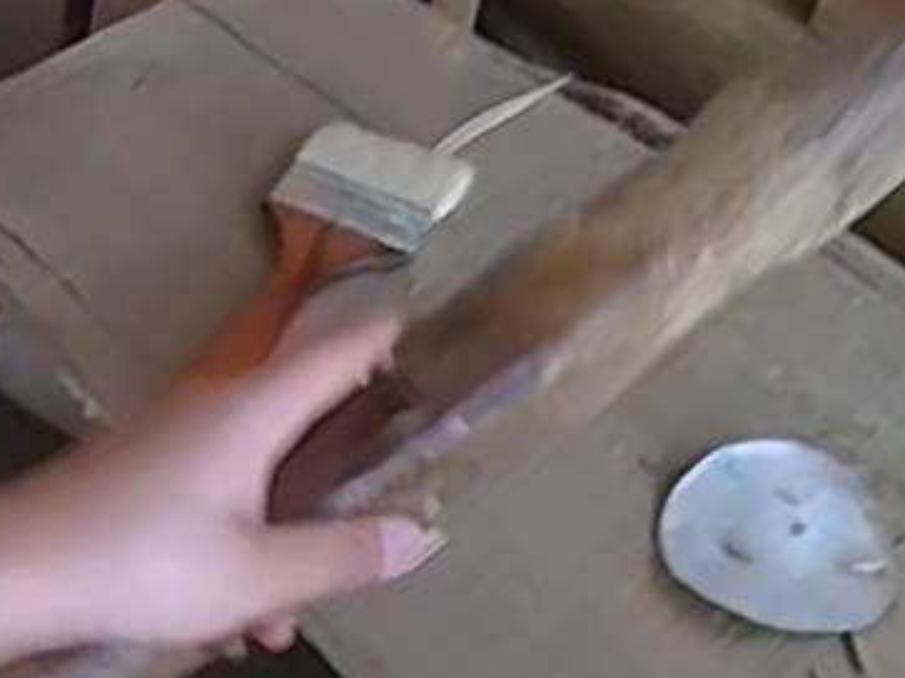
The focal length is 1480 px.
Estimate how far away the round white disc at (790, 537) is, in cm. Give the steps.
Edges: (656, 537), (887, 537)
Physical size ≈ 8.7 cm
Size in the image = 887 - 656 = 231 px
Distance = focal length × physical size / size in the image = 1480 × 8.7 / 231 = 55.7 cm
